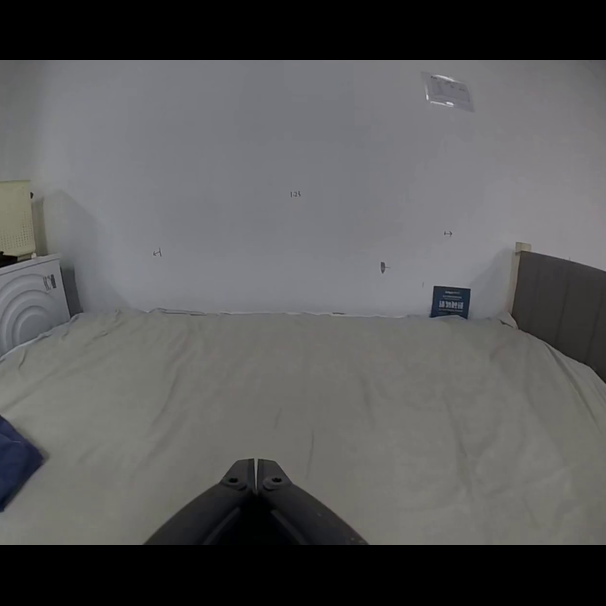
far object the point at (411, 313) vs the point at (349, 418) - the point at (411, 313)
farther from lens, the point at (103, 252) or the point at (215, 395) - the point at (103, 252)
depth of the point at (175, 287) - 118 centimetres
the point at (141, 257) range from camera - 116 centimetres
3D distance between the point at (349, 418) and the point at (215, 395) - 25 centimetres
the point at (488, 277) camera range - 104 centimetres
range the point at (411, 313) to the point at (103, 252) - 152 centimetres
